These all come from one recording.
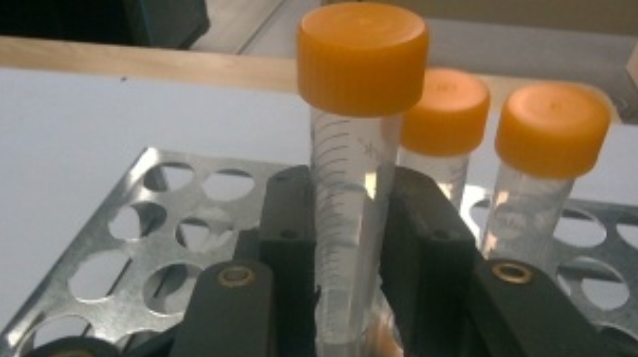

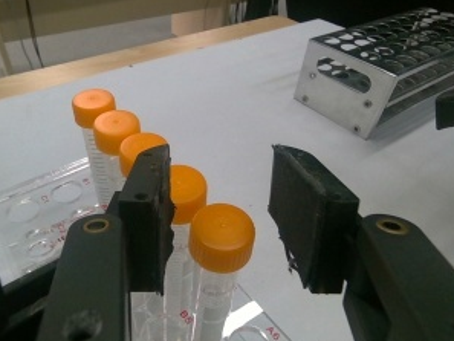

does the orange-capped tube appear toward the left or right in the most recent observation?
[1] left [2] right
[1] left
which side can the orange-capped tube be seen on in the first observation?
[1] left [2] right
[2] right
